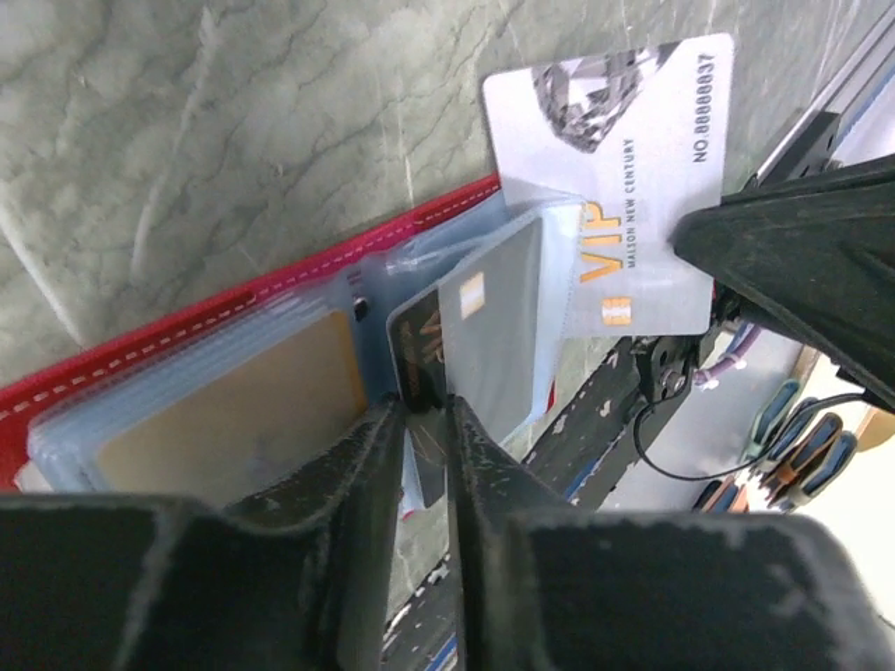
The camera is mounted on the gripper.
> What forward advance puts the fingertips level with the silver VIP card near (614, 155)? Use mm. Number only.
41
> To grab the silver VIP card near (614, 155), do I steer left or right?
right
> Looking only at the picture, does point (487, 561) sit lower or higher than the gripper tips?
lower
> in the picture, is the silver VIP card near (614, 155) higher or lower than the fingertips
higher
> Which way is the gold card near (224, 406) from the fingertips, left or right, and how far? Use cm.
left: 4.5
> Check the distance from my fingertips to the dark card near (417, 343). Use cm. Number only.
2.7
